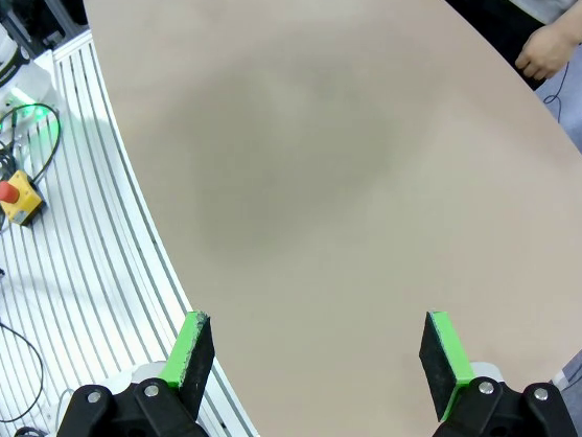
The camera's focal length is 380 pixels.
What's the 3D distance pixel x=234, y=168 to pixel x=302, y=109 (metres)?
0.125 m
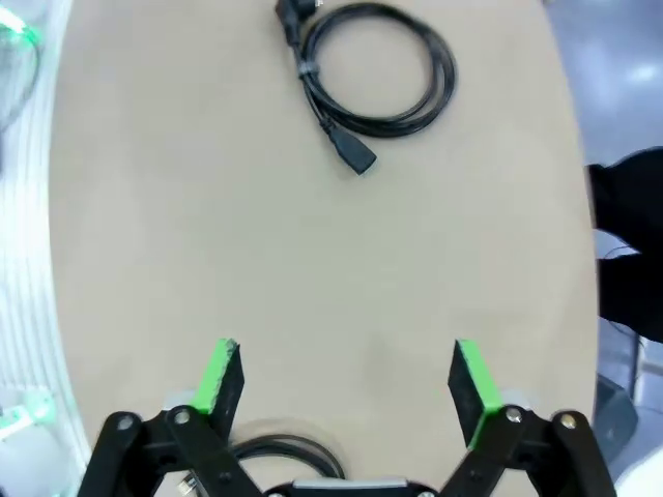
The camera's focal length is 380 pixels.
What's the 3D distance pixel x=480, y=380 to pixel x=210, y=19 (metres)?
0.399 m
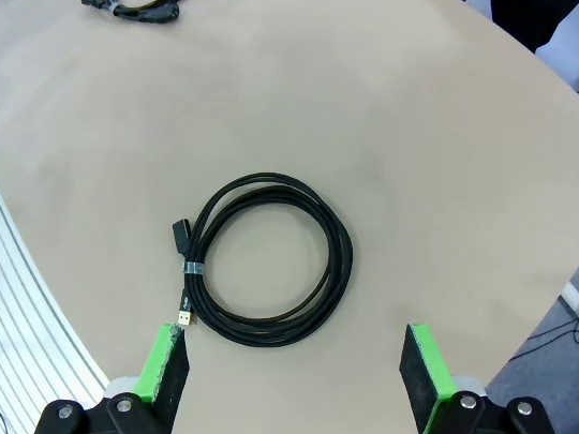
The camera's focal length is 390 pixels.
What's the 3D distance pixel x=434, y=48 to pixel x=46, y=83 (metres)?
0.513 m
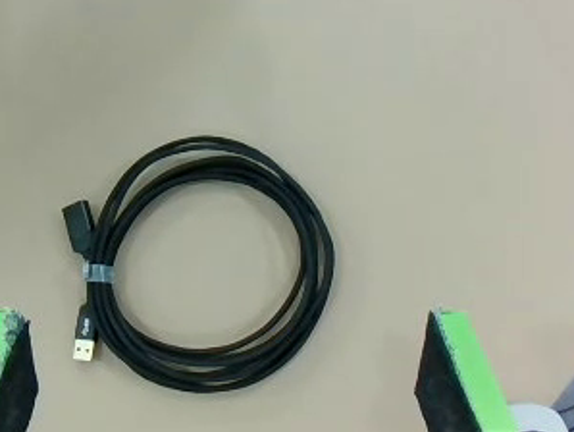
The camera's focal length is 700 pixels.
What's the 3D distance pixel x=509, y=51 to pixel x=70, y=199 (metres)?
0.333 m
